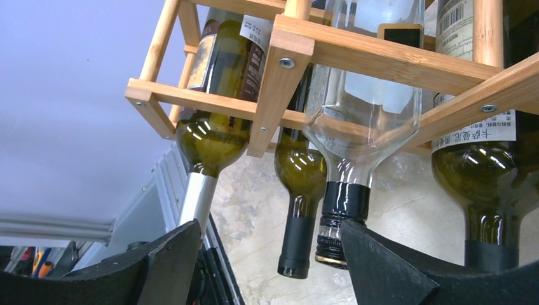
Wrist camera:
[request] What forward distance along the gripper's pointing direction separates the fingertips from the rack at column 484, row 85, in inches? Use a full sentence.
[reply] The along-axis distance from the fingertips to the rack works out to 1.3 inches.
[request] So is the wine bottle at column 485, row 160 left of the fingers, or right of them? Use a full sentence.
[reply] Aligning the TCP with the wine bottle at column 485, row 160 requires a shift to the right.
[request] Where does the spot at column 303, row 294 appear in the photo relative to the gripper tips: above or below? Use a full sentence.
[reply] The spot at column 303, row 294 appears below the gripper tips in the photo.
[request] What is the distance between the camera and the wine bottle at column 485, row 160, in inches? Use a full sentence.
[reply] Judging by eye, the wine bottle at column 485, row 160 is 6.9 inches from the camera.
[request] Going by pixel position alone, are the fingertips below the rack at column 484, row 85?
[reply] Yes.
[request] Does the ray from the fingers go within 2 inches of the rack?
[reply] No
